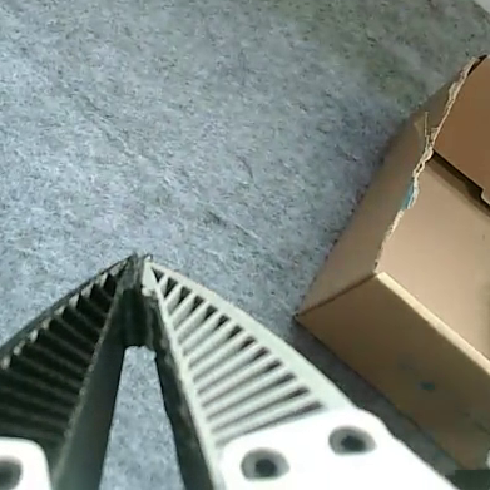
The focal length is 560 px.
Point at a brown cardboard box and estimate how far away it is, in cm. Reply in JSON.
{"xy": [465, 213], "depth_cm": 28.6}
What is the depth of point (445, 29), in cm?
37.1
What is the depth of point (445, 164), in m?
0.299
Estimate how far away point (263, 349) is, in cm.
9.8
